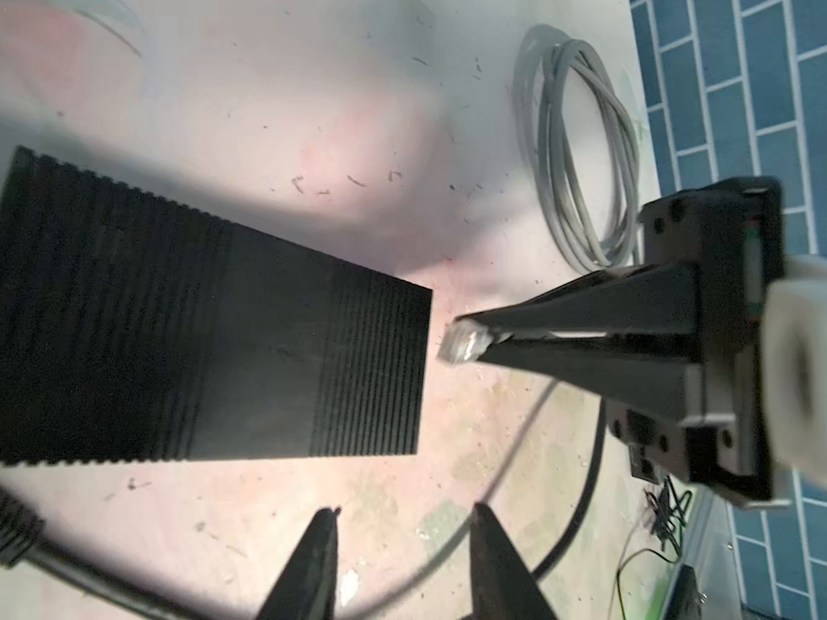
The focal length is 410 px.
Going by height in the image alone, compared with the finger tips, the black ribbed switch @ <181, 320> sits higher.
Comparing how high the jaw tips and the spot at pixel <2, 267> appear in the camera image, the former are lower.
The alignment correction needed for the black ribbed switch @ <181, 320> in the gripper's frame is 6.0 cm left and 2.7 cm up.
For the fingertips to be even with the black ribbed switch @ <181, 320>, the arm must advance 3.9 cm.
